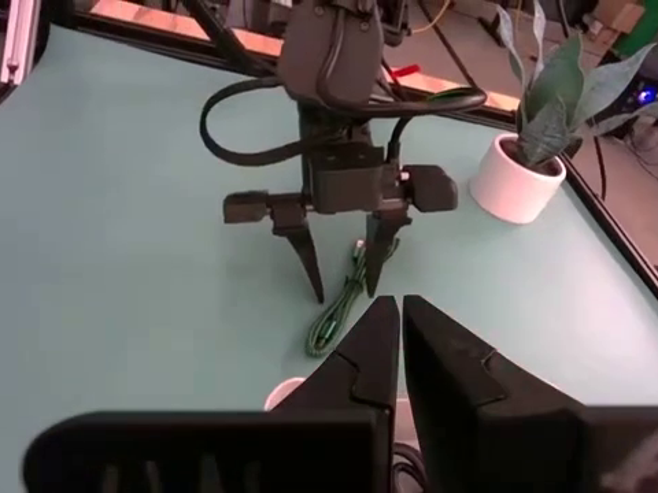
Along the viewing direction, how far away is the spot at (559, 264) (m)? 0.494 m
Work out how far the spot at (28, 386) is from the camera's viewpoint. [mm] 283 mm
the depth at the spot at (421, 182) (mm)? 331 mm
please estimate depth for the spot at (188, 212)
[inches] 16.3 in
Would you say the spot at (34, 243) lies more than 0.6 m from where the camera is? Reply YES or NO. NO
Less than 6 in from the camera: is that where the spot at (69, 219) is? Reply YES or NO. NO
